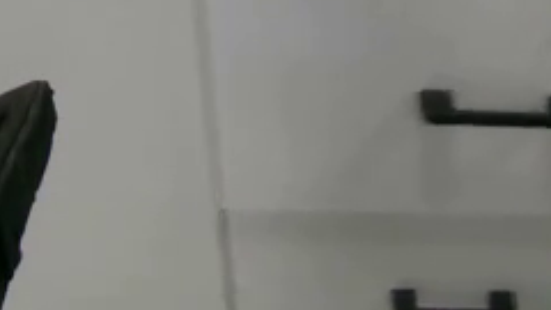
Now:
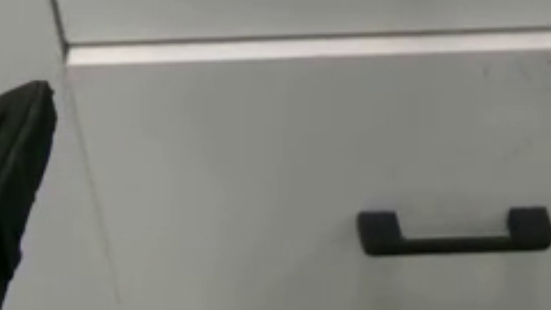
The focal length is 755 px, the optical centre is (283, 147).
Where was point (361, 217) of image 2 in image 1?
[423, 93]
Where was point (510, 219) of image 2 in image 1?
[550, 104]
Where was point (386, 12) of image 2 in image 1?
out of view
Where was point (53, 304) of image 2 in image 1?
[162, 165]
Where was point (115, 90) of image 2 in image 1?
out of view
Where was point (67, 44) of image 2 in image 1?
out of view
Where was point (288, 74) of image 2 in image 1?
out of view
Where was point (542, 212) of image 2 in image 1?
out of view
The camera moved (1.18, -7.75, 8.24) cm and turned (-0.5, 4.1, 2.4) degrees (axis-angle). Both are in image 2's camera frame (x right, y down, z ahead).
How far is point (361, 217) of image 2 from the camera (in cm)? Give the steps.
Same point in image 1: (423, 93)
Lens distortion: small
Corrected for the turn = (423, 93) rotated by (0.5, -4.1, -2.4) degrees = (365, 82)
Disparity in y = 82 - 217 = -135 px
Pixels from centre = 82 - 147 = -65 px
Depth = (focal length * move down - pixels from centre * move ahead) / disparity = (755 * (-7.75) - (-65) * 8.24) / (-135) = (-5851.25 - (-535.6)) / (-135) = -5315.65 / (-135) = 39.4 cm
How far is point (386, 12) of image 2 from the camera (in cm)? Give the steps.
Same point in image 1: out of view, so can't triangulate
Depth ≈ 32.6 cm
